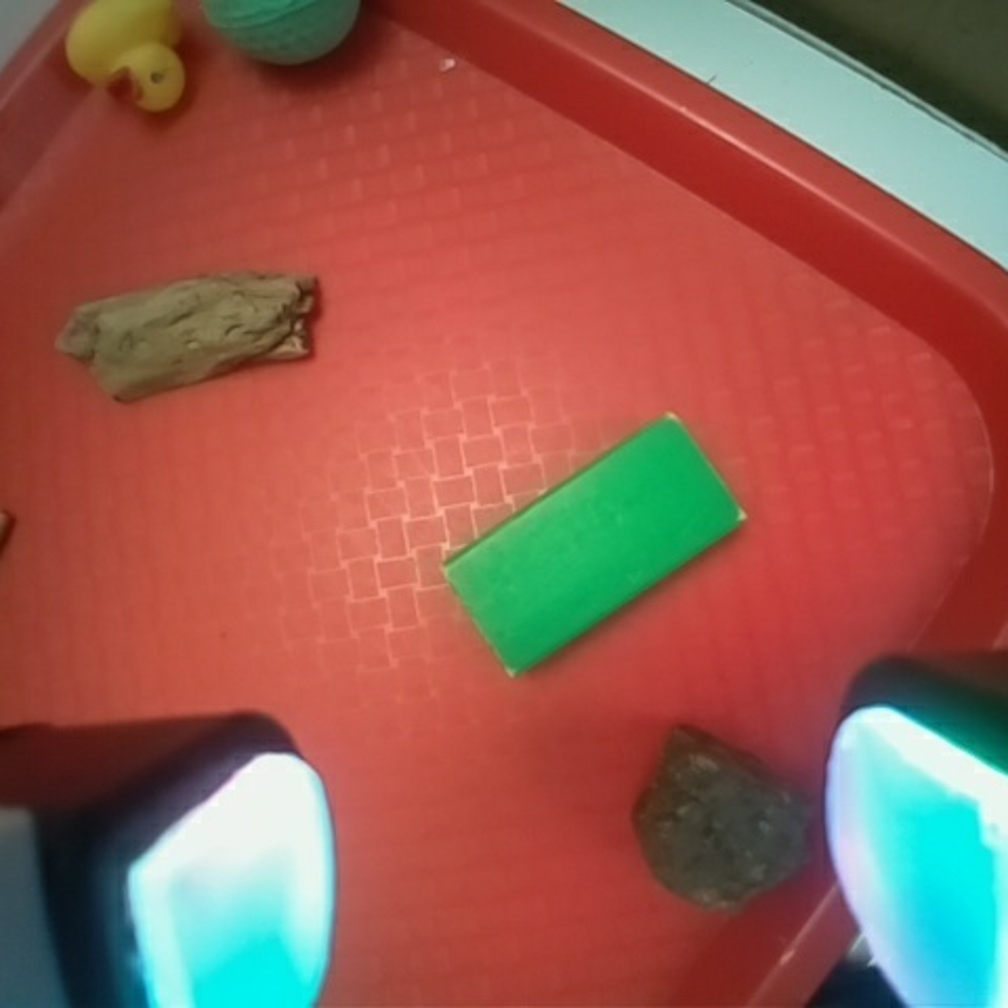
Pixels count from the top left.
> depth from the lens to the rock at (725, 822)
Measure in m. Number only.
0.127
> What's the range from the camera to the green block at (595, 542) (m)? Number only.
0.147
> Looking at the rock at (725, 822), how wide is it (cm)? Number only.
3.4
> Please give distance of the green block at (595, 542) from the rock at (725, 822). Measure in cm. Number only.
6.0
